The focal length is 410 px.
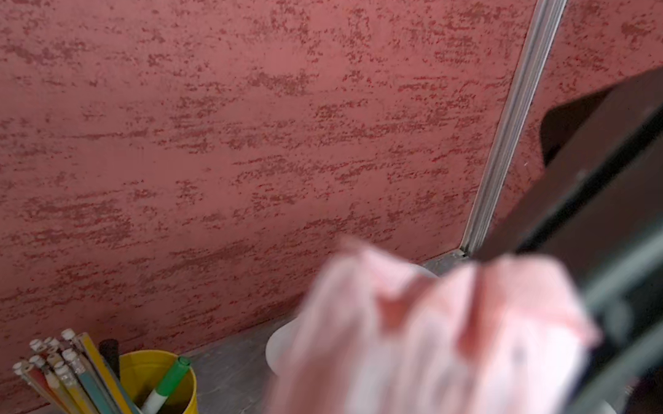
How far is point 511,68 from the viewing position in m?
0.695

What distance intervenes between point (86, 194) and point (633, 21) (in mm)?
718

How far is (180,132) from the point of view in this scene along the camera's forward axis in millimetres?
454

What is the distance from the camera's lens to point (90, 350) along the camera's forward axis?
0.346 m

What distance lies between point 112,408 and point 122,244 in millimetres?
166

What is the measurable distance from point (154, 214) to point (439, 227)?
0.498 metres

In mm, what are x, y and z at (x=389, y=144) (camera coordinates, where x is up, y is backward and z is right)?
(84, -613, 89)

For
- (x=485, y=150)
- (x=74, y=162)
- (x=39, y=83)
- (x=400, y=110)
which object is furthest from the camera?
(x=485, y=150)

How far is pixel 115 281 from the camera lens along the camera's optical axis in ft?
1.625

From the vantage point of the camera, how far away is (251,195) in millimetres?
530

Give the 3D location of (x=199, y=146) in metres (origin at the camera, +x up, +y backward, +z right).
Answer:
(0.054, -0.470, -0.126)

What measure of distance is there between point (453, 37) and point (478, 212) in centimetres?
36.4

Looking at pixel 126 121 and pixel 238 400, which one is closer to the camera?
pixel 126 121

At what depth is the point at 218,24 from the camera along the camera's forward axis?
42.7 cm

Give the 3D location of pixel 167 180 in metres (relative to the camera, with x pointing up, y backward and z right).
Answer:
(0.021, -0.470, -0.157)

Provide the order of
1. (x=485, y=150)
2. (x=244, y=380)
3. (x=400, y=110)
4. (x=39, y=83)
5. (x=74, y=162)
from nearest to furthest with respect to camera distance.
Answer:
(x=39, y=83), (x=74, y=162), (x=244, y=380), (x=400, y=110), (x=485, y=150)

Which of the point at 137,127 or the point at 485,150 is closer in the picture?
the point at 137,127

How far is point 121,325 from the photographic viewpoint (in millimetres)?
525

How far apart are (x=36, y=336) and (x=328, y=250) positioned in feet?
1.107

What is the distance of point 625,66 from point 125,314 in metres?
0.747

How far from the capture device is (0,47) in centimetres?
36.5

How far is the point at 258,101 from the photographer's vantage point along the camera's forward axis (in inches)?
18.91

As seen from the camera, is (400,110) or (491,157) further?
(491,157)
